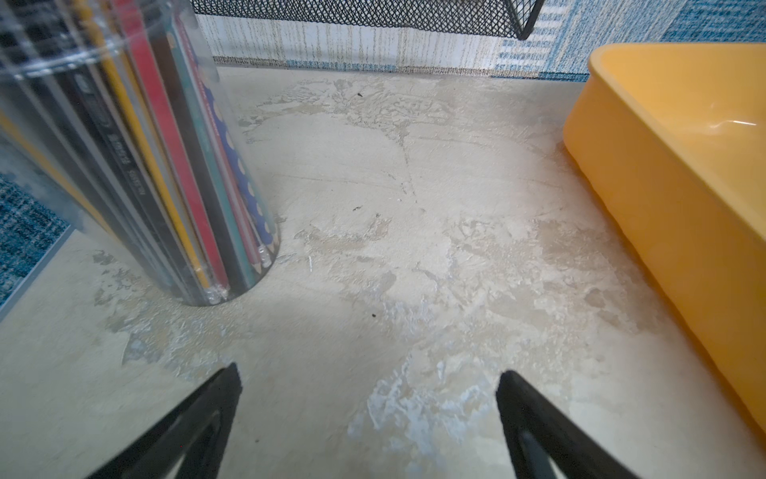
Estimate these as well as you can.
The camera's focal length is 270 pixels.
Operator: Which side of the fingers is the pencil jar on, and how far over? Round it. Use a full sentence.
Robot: The left/right gap between the gripper fingers and the pencil jar measures 9 cm left.
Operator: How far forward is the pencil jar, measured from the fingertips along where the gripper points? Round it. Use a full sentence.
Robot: Ignoring sideways offset, the pencil jar is ahead of the fingertips along the tool axis by 4 cm.
